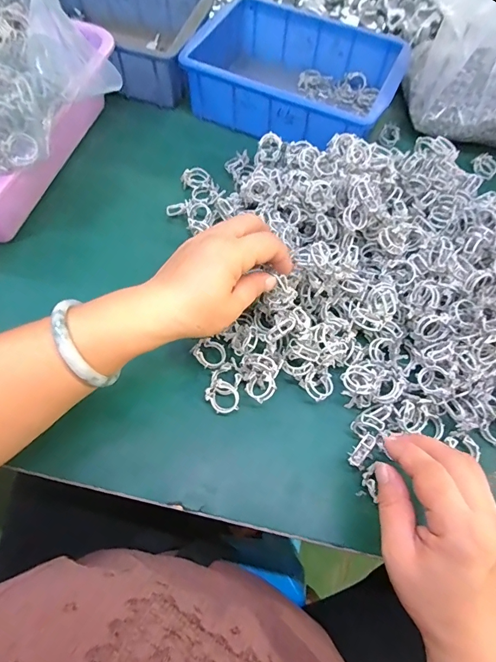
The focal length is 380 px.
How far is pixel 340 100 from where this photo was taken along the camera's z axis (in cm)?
53.3

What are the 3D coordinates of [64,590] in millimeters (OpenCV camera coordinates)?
(-97, 137, 201)

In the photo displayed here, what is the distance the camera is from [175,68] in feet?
1.569

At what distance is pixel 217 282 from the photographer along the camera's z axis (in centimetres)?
27.1

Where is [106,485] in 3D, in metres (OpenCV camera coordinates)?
(-0.115, 0.126, 0.310)

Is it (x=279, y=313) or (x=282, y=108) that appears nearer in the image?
(x=279, y=313)

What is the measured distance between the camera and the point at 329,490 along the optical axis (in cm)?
31.1

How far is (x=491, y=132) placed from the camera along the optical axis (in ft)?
1.518

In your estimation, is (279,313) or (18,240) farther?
(18,240)

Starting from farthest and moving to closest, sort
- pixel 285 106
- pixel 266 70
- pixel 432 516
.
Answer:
pixel 266 70
pixel 285 106
pixel 432 516

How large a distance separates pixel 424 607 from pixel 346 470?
11.0 centimetres

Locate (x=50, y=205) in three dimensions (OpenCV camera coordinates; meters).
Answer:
(-0.221, -0.139, 0.436)

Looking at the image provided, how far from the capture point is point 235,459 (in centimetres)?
31.8

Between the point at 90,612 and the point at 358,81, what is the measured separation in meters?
0.629

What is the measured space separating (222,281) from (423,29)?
0.533 meters

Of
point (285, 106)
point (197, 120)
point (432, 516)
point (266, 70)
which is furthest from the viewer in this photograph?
point (266, 70)

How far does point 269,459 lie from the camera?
32.0cm

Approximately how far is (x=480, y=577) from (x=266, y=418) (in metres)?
0.179

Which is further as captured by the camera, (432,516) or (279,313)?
(279,313)

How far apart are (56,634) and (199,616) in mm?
82

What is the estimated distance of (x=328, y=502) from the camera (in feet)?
1.006

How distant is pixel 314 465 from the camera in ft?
1.048

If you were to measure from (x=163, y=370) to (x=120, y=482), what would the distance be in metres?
0.100
